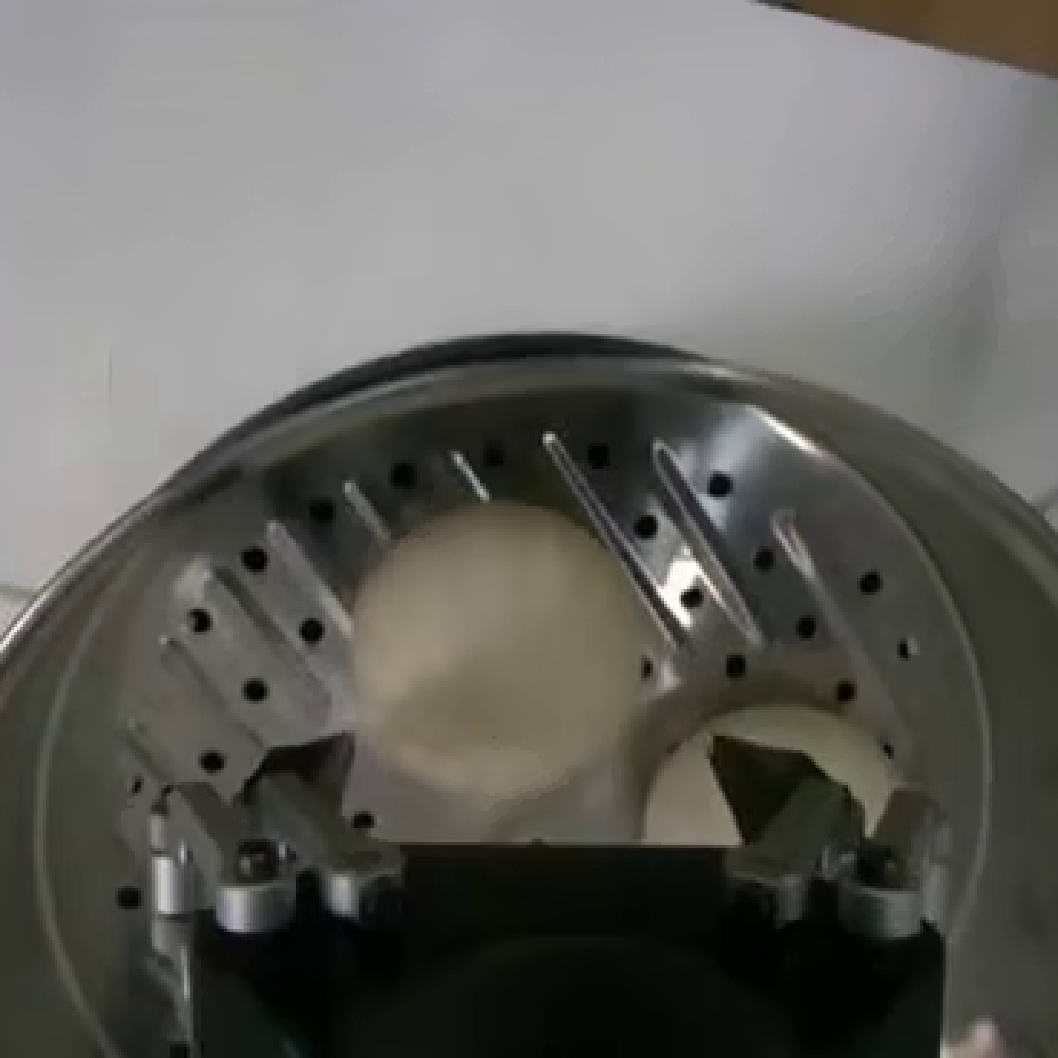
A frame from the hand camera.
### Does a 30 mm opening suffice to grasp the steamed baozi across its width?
no

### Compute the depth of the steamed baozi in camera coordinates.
The steamed baozi appears at a camera distance of 212 mm.

